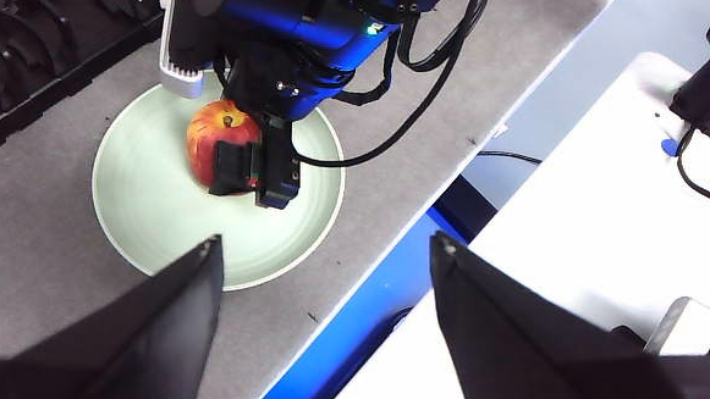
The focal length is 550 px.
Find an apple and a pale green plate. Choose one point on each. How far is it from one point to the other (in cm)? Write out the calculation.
Apple: pixel (219, 121), depth ≈ 43.1 cm
Pale green plate: pixel (154, 211), depth ≈ 45.1 cm
Offset across the image ≈ 9.2 cm
Depth offset = 45.1 - 43.1 = 2.0 cm
Straight-line distance = √(offset across the image² + depth offset²) = √(9.2² + 2.0²) = 9.4 cm
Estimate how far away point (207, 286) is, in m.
0.114
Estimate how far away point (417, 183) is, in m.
0.492
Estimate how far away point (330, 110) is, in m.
0.519
